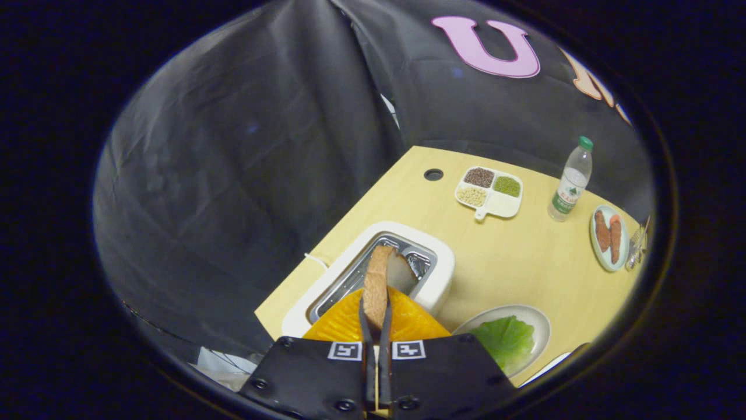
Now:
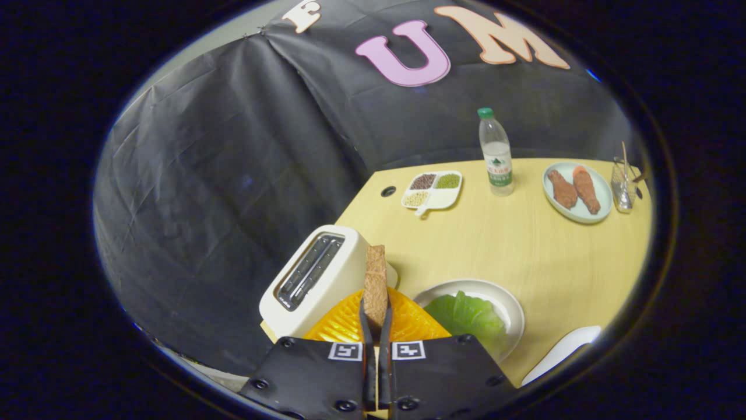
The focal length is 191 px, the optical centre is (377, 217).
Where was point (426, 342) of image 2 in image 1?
on the gripper
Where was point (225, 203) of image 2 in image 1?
[226, 156]
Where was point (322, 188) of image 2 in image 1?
[347, 151]
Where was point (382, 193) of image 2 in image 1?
[425, 175]
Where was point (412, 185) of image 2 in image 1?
[467, 177]
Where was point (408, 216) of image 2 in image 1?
[460, 214]
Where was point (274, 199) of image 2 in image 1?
[289, 156]
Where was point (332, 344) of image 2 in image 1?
on the gripper
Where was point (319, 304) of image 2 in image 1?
hidden
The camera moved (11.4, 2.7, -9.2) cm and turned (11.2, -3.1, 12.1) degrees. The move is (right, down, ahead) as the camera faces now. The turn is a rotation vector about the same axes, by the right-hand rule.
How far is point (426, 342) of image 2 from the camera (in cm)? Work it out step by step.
Match in image 1: it moves with the camera, so can't triangulate
Depth ≈ 6.5 cm
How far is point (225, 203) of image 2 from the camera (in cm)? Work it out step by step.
Match in image 1: (226, 156)
Lens distortion: too large to triangulate
Depth ≈ 47.7 cm
